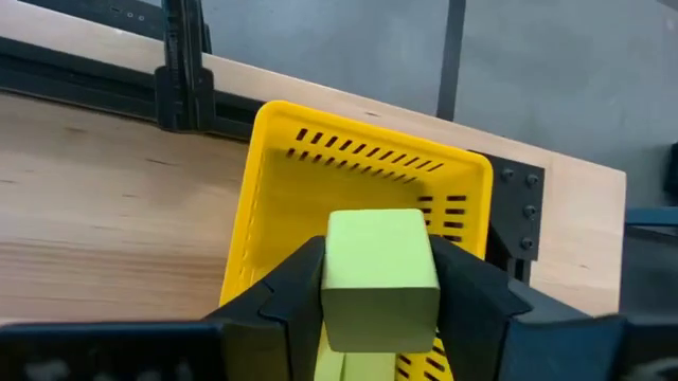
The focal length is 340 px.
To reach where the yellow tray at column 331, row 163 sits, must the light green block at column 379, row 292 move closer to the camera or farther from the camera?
farther
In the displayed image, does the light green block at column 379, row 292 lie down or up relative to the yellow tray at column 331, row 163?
down
